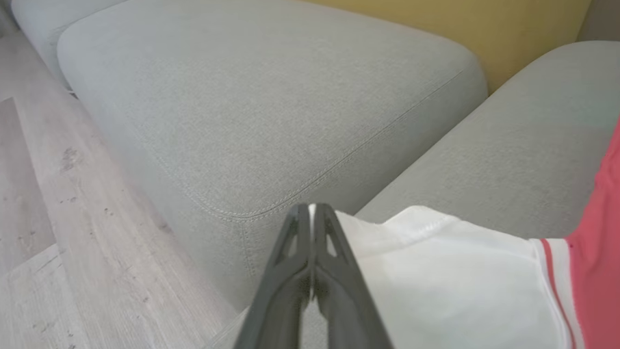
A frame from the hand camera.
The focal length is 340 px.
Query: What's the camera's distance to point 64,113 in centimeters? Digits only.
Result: 134.4
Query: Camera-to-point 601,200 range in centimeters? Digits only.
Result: 25.1
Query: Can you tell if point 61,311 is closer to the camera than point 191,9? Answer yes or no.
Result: Yes
